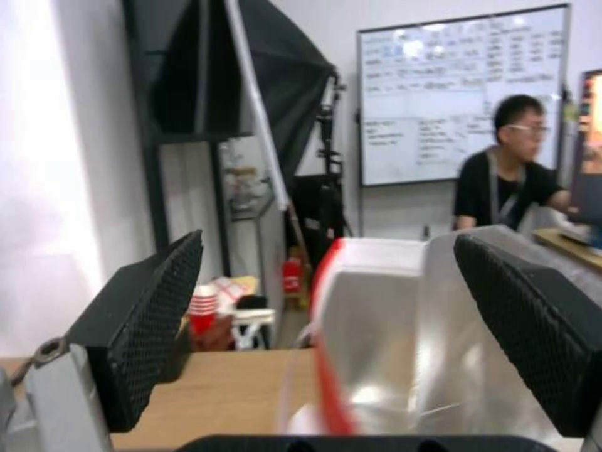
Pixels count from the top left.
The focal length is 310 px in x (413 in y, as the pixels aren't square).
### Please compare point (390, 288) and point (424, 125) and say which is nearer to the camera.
point (390, 288)

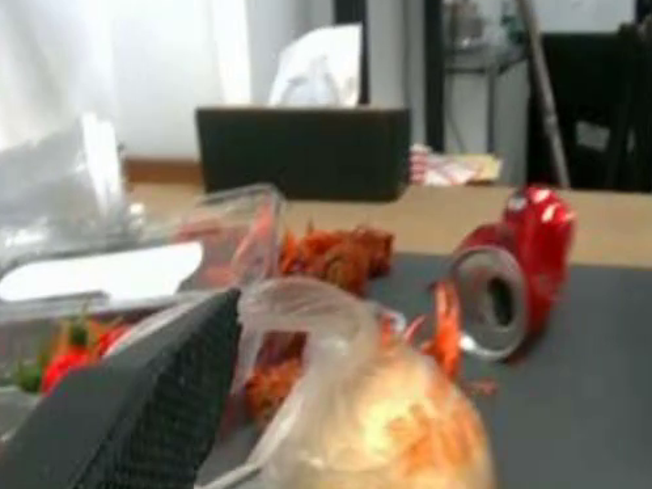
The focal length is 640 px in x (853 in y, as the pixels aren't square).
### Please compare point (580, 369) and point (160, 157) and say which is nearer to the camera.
point (580, 369)

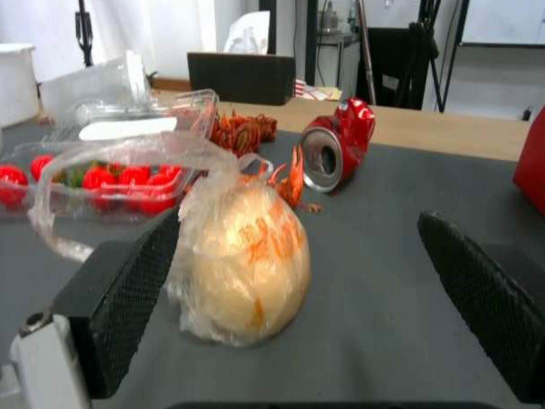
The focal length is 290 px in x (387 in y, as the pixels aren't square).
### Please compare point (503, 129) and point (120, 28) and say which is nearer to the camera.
point (503, 129)

